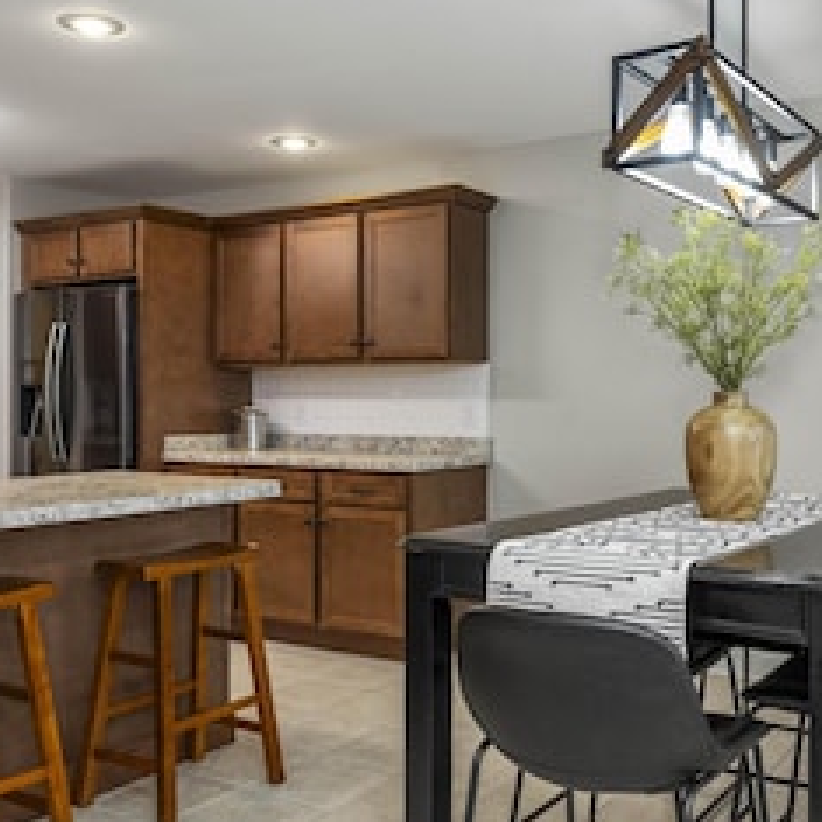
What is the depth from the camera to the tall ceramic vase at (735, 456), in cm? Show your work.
Edges: (730, 391), (730, 521)
Physical size parallel to the image plane: about 30.9 cm
Size in the image = 521 - 391 = 130 px
Focal length: about 1070 px
Depth = focal length * physical size / size in the image = 1070 * 30.9 / 130 = 254.3 cm
